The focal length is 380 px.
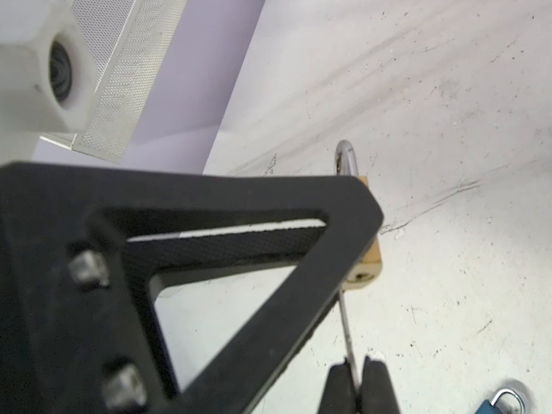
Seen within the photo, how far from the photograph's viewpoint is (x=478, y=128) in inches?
10.50

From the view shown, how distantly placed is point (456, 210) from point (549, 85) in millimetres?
108

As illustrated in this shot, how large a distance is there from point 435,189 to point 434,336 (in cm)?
10.4

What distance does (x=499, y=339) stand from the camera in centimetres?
22.5

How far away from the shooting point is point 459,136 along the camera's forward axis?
0.279 metres

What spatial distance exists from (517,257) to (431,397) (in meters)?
0.108

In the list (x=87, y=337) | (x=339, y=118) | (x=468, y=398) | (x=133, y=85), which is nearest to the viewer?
(x=87, y=337)

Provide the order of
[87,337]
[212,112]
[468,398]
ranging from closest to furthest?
[87,337]
[468,398]
[212,112]

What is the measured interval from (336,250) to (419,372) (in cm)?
21.5

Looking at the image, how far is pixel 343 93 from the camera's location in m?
0.407

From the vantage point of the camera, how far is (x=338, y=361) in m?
0.326

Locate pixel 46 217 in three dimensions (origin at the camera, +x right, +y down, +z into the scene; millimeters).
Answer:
(-41, 1, 81)

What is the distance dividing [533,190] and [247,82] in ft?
1.513

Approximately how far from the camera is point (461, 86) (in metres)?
0.288

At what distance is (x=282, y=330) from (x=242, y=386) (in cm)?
1.2

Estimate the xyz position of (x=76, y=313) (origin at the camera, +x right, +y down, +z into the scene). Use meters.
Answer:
(-0.033, 0.017, 0.077)

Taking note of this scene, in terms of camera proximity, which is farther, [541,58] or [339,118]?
[339,118]

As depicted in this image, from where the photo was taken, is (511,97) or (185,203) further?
(511,97)

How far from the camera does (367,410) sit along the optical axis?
0.253 ft

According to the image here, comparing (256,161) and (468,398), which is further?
(256,161)

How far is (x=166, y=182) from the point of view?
0.092m

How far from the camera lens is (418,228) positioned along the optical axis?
0.952 ft

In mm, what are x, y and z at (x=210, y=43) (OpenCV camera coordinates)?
(-104, -256, 640)
